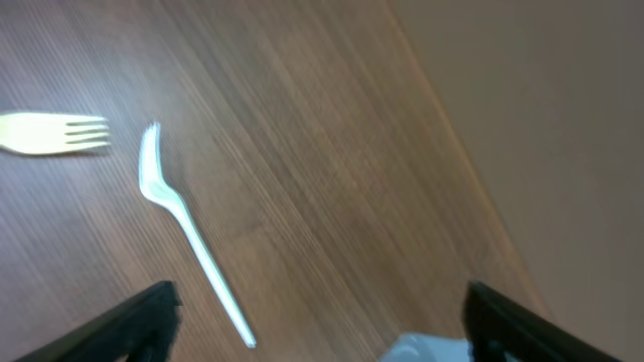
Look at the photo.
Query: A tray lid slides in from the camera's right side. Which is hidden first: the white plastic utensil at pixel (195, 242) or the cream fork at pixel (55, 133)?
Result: the white plastic utensil
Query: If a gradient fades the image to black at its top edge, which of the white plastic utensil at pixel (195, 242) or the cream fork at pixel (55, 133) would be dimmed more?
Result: the cream fork
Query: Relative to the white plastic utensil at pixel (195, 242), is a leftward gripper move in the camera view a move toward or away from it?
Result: toward
